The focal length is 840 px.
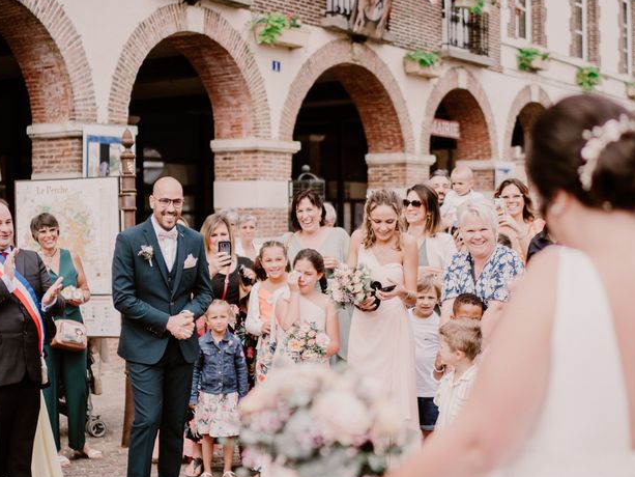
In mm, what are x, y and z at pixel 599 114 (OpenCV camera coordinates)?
(605, -266, 1802)

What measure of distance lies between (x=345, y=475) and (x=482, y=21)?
1708 centimetres

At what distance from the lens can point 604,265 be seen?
5.73 ft

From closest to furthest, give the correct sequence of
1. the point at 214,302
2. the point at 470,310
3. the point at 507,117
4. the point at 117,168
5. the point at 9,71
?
the point at 470,310 → the point at 214,302 → the point at 117,168 → the point at 9,71 → the point at 507,117

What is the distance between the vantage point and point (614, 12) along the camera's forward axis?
2439 cm

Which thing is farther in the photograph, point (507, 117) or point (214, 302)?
point (507, 117)

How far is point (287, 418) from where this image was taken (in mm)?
1974

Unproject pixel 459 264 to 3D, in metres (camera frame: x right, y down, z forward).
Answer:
(0.89, 0.17, 5.28)

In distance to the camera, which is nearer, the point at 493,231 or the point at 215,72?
the point at 493,231

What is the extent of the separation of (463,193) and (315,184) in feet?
17.7

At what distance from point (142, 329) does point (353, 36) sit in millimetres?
9848

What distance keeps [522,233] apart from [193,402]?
3.02 m

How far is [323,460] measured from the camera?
192cm

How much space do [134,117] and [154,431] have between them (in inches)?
357

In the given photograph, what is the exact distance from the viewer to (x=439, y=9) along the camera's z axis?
16663 mm

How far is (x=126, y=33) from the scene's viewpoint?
10.6 m

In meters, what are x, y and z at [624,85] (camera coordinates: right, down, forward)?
(8.95, -4.46, 24.50)

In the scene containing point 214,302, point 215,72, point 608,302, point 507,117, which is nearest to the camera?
point 608,302

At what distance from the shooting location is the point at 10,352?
16.4 feet

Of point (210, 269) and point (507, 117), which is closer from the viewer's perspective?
point (210, 269)

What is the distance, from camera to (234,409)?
6400 mm

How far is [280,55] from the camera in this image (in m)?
12.9

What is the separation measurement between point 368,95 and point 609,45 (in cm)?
1151
